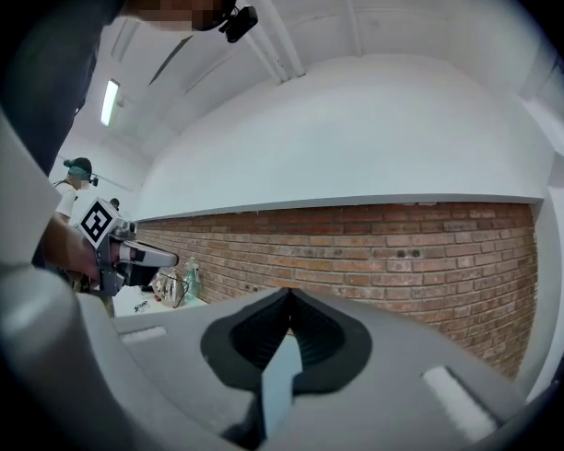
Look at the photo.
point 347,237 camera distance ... 59.1 cm
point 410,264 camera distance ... 44.5 cm
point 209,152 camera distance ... 110.8 cm
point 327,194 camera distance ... 53.9 cm
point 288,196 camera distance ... 61.8 cm
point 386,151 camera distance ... 46.2 cm
